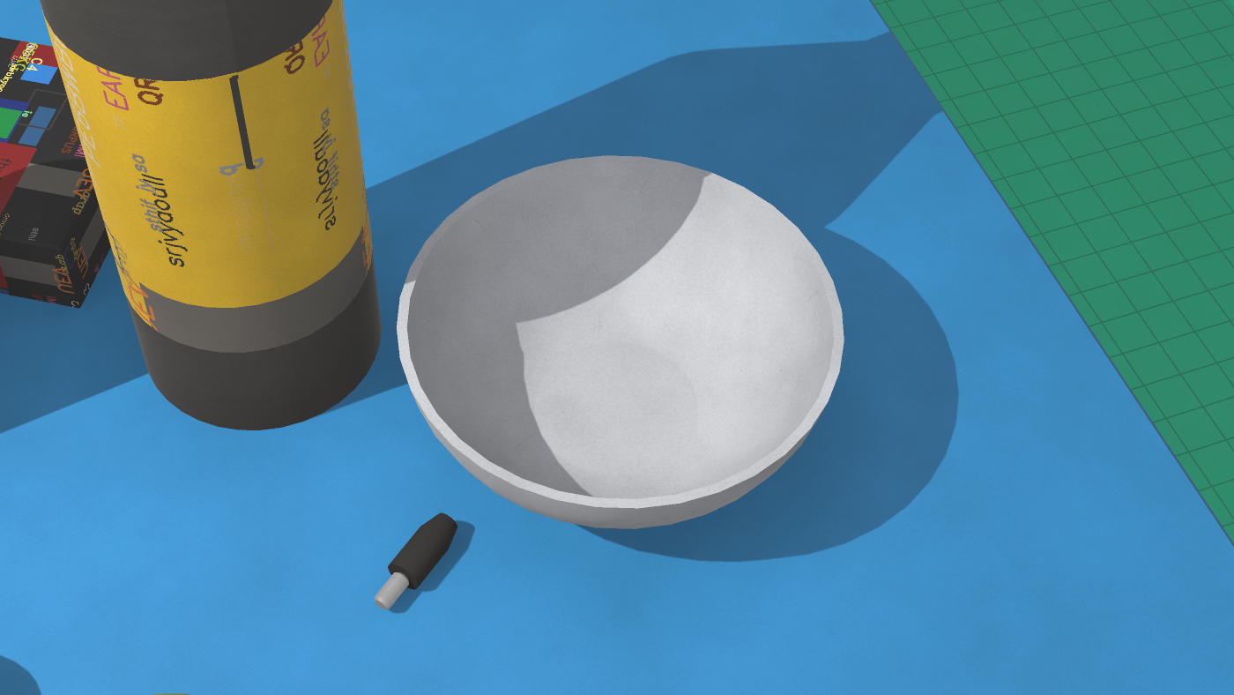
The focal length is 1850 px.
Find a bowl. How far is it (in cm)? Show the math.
Position in the image: (620, 340)
Endpoints: (403, 366), (842, 317)
Size in the image = √((842 − 403)² + (366 − 317)²) = 442 px
True size ≈ 12.9 cm
Depth = focal length × true size / size in the image = 1850 × 12.9 / 442 = 54.0 cm
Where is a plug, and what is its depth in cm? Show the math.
Position in the image: (417, 558)
Endpoints: (379, 606), (450, 517)
Size in the image = √((450 − 379)² + (606 − 517)²) = 114 px
True size ≈ 3.4 cm
Depth = focal length × true size / size in the image = 1850 × 3.4 / 114 = 55.2 cm
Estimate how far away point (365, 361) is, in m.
0.581
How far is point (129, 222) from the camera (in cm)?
50.5
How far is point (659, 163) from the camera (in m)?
0.579
